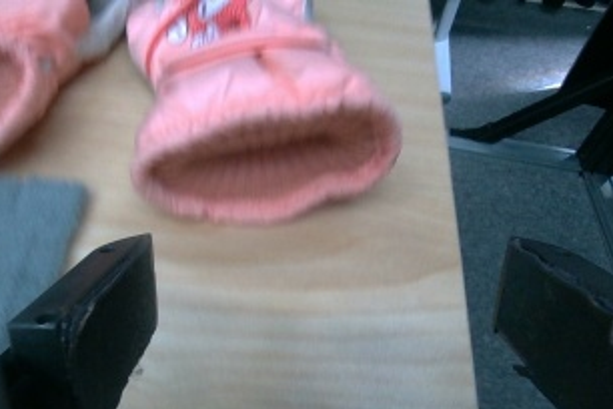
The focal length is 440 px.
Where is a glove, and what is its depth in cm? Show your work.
Position in the image: (269, 139)
Edges: (151, 111), (391, 111)
Apparent span = 391 − 151 = 240 px
Actual span ≈ 8.4 cm
Depth = focal length × actual span ÷ apparent span = 440 × 8.4 ÷ 240 = 15.4 cm
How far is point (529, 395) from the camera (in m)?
0.760
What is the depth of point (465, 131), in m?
1.194
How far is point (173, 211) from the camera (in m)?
0.172
